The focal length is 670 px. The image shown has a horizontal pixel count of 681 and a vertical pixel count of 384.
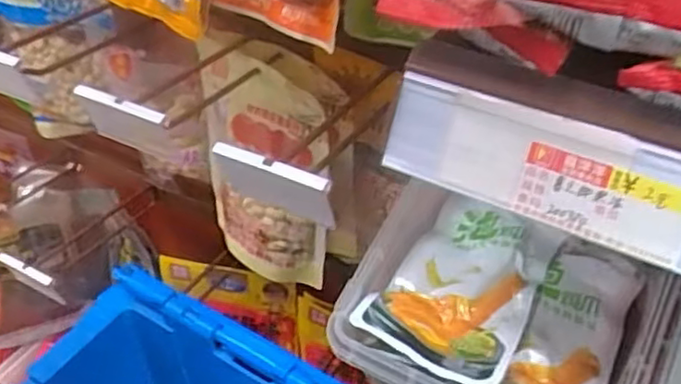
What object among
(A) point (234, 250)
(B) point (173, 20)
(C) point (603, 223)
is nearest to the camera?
(C) point (603, 223)

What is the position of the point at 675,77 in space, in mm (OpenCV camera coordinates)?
(121, -42, 243)

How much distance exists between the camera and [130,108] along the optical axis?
17.40 inches

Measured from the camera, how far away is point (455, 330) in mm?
387

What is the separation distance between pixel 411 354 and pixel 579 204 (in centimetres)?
14.1

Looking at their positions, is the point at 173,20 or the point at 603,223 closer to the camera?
the point at 603,223

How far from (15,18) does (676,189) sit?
0.744m

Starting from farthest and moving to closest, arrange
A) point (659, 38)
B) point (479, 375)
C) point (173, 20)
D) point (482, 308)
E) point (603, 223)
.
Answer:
point (173, 20) > point (482, 308) > point (479, 375) > point (603, 223) > point (659, 38)

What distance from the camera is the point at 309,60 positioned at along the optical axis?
23.18 inches

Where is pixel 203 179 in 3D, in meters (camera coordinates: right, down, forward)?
(-0.158, -0.014, 0.777)

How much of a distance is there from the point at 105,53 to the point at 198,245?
269mm

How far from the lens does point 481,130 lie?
10.84 inches

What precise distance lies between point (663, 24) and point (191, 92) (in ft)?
1.806

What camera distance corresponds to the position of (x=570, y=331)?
0.406 m

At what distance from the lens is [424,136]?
0.940ft

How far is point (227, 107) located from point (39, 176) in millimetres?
449

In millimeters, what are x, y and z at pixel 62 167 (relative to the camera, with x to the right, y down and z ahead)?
(-383, -34, 927)

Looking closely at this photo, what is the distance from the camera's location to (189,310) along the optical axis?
0.395m

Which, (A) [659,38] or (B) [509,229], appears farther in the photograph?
(B) [509,229]

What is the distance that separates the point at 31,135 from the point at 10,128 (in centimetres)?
4.8

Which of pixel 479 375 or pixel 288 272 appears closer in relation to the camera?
pixel 479 375

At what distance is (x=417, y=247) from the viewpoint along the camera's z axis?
0.431 meters

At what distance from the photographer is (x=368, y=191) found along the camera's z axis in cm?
64.9
